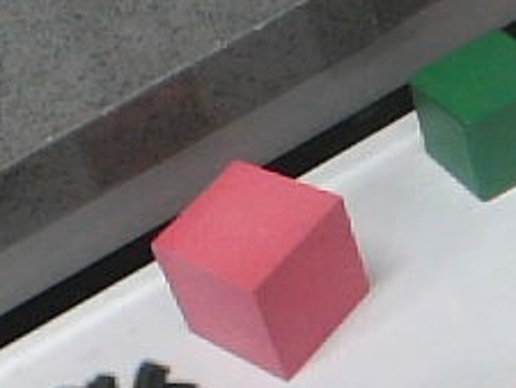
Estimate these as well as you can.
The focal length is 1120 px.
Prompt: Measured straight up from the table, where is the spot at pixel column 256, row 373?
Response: 0.0 centimeters.

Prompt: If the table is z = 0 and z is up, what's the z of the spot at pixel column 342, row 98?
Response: 2.8 centimeters.

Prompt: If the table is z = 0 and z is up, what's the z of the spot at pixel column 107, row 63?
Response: 9.4 centimeters.

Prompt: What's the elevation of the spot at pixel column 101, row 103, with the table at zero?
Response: 9.5 centimeters.

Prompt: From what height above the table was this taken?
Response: 37.7 centimeters.

